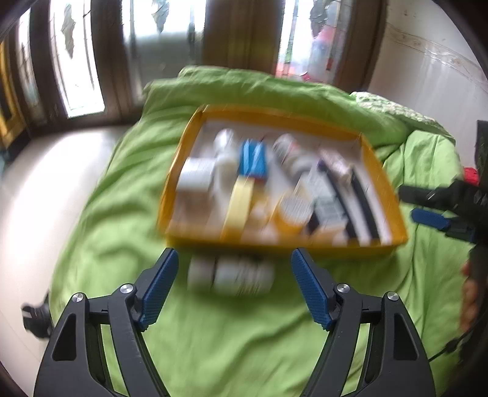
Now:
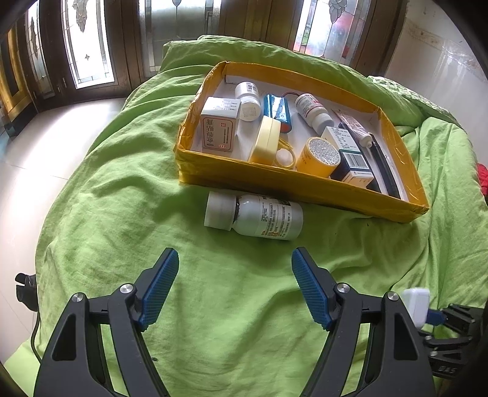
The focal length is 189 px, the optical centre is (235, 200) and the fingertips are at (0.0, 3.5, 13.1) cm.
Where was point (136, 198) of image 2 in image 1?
[129, 265]
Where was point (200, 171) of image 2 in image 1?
[181, 240]
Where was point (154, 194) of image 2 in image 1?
[143, 261]
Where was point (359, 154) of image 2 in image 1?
[334, 199]
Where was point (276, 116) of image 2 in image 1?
[251, 171]
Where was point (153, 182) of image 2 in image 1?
[142, 250]
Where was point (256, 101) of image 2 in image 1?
[231, 157]
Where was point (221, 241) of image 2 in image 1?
[204, 298]
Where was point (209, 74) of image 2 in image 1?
[187, 125]
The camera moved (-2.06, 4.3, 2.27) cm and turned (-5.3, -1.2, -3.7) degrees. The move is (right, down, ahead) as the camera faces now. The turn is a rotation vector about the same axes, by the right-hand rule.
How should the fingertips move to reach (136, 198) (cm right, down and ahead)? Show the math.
In image 1: (129, 265)
Lens distortion: too large to triangulate
Estimated depth ≈ 14.2 cm
Right of the camera ≈ -8.2 cm
Down from the camera ≈ -0.2 cm
Offset = (right, down, depth) - fingertips = (-8.2, -0.2, 14.2) - (0.0, 3.5, 13.1) = (-8.2, -3.7, 1.1) cm
Between the fingers? no
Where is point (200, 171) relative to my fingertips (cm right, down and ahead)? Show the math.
In image 1: (181, 240)
Lens distortion: small
Corrected for the turn = (181, 240) rotated by (5.3, 1.2, 3.7) degrees = (184, 219)
Parallax in y = 219 - 171 = 48 px
Pixels from centre = 219 - 200 = 19 px
Depth = (focal length · move down - pixels from centre · move ahead) / parallax = (189 · 4.3 - 19 · 2.27) / 48 = (812.7 - 43.13) / 48 = 769.57 / 48 = 16.0 cm
Right of the camera = (x - centre x) · depth / focal length = (200 - 235) · 16.0 / 189 = -3.0 cm
Down from the camera = (y - centre y) · depth / focal length = (171 - 200) · 16.0 / 189 = -2.5 cm
Offset = (right, down, depth) - fingertips = (-3.0, -2.5, 16.0) - (0.0, 3.5, 13.1) = (-3.0, -6.0, 2.9) cm
Between the fingers? no
